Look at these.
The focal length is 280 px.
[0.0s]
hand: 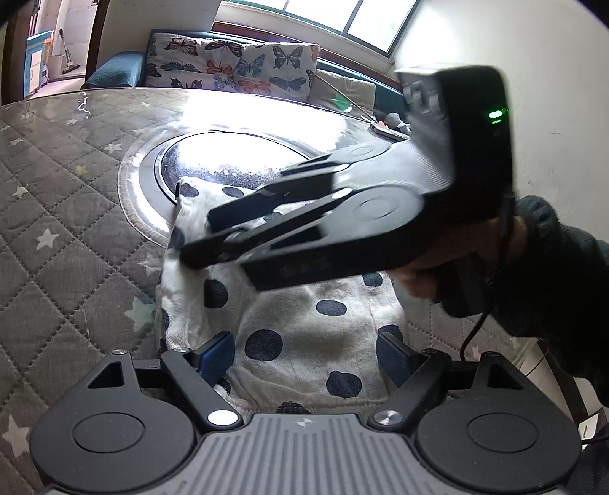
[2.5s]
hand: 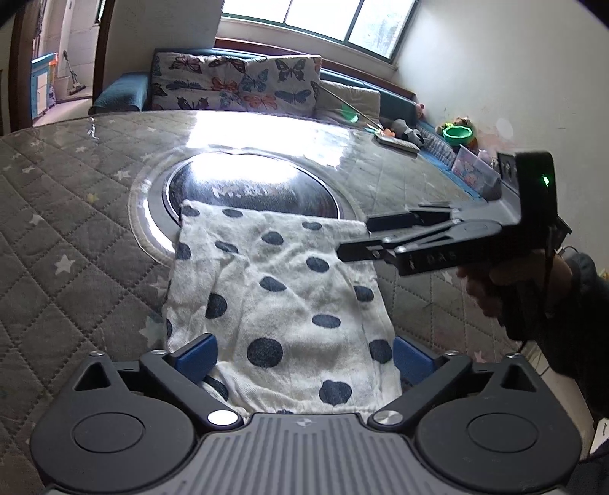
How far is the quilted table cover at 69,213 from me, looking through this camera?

217 mm.

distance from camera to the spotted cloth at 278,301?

190 mm.

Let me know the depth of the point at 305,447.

51 mm.

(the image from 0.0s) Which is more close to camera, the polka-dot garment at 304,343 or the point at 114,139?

The polka-dot garment at 304,343.

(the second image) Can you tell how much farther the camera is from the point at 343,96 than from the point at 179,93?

522 mm.

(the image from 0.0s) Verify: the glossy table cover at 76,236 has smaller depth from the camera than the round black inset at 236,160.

Yes.

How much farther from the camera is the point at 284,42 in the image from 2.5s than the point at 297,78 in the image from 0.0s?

336 mm.

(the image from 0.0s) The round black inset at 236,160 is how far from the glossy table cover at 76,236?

214 mm.

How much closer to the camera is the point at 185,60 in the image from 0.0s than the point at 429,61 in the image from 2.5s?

894 mm.

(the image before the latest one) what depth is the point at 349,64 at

2023 mm.

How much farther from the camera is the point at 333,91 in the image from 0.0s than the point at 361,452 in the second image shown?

1693 mm.

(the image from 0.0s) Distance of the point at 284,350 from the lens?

156 mm.

